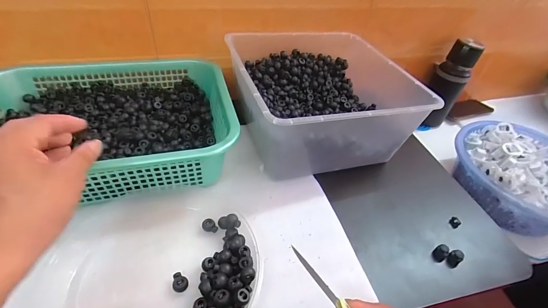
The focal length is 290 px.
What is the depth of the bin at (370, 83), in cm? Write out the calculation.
Opposite edges: (242, 106), (443, 106)
Actual span ≈ 38.0 cm
Span in the image = 443 - 242 = 201 px
Distance from the camera = focal length × actual span / span in the image = 290 × 38.0 / 201 = 54.8 cm
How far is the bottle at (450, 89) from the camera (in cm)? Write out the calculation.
Opposite edges: (471, 40), (417, 130)
Actual span ≈ 27.2 cm
Span in the image = √((471 - 417)² + (130 - 40)²) = 105 px
Distance from the camera = focal length × actual span / span in the image = 290 × 27.2 / 105 = 75.1 cm
